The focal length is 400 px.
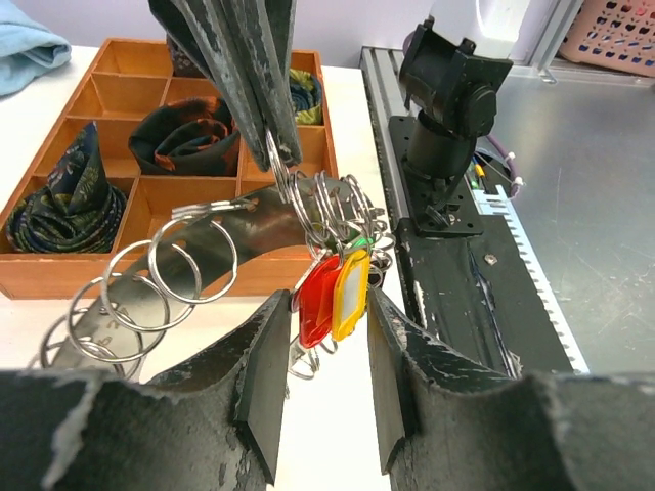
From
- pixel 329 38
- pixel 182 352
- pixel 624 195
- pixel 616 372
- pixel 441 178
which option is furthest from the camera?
pixel 329 38

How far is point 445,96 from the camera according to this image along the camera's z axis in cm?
33.1

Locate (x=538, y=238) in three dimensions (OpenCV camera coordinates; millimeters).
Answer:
(207, -6, 400)

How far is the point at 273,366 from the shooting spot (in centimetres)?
10.3

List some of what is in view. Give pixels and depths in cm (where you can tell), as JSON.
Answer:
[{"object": "keys", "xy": [333, 298], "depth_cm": 14.4}, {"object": "tray", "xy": [180, 213]}, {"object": "keyring", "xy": [330, 219]}]

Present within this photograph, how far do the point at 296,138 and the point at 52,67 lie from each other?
54.3 cm

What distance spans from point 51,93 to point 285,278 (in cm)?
40.3

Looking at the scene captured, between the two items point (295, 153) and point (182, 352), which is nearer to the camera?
point (295, 153)

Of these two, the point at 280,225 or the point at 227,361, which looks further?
the point at 280,225

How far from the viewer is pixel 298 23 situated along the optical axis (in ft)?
2.00

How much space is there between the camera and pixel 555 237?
0.40 m

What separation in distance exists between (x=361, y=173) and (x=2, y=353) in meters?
0.35

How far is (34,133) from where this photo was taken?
42.7 cm

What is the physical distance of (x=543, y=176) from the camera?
47.0 cm

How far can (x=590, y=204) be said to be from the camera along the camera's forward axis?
1.461 ft

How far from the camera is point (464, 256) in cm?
37.5

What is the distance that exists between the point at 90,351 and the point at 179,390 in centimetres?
5.0

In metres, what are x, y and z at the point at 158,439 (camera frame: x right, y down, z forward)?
(-0.019, 0.021, 0.043)
